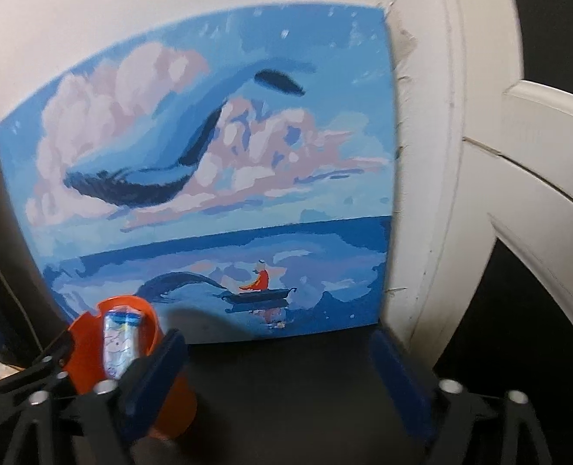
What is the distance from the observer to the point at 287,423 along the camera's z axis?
0.244m

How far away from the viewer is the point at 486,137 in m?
0.210

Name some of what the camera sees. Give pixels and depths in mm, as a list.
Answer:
- cup (145,338): 228 mm

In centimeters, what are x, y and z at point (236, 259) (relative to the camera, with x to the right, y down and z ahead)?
(-5.5, 3.0, 29.1)

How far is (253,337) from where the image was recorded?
347 mm

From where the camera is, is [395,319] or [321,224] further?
[395,319]

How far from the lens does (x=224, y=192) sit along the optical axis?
0.257 m

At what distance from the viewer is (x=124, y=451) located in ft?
0.127

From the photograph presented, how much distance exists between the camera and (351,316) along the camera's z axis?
34.3 cm

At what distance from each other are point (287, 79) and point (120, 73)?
0.163 m

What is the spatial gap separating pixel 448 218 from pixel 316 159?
195 millimetres

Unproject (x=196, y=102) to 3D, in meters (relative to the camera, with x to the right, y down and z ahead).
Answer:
(-0.080, -0.121, 0.216)

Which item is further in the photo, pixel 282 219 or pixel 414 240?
pixel 414 240

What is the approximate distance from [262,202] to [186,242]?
0.305 feet

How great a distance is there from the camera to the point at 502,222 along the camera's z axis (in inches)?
8.14

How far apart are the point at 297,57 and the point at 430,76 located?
153 millimetres

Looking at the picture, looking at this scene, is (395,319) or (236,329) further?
(395,319)

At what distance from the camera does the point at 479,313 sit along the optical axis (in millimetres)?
250
